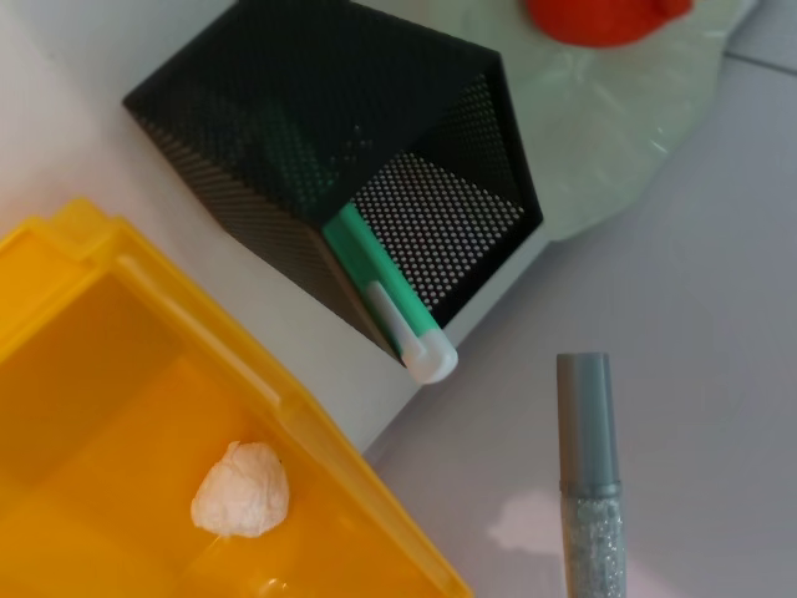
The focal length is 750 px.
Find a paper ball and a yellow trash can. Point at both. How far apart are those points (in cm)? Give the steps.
Paper ball: pixel (239, 491), depth ≈ 33.1 cm
Yellow trash can: pixel (86, 373), depth ≈ 28.8 cm
Gap in the image plane ≈ 7.4 cm
Depth gap = 33.1 - 28.8 = 4.3 cm
Straight-line distance = √(gap in the image plane² + depth gap²) = √(7.4² + 4.3²) = 8.6 cm
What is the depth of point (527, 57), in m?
0.38
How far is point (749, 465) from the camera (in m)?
0.38
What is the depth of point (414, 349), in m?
0.23
